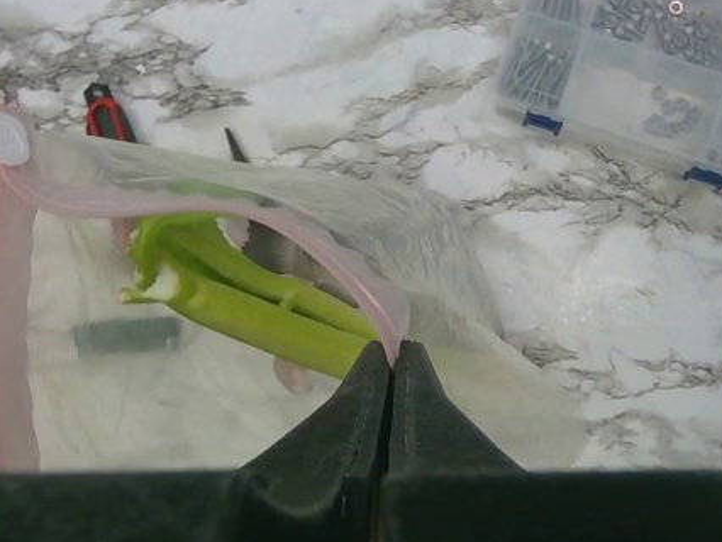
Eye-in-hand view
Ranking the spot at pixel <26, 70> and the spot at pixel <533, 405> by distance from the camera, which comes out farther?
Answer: the spot at pixel <26, 70>
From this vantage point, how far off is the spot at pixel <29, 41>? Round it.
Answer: roughly 55 cm
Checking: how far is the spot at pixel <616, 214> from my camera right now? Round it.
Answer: roughly 47 cm
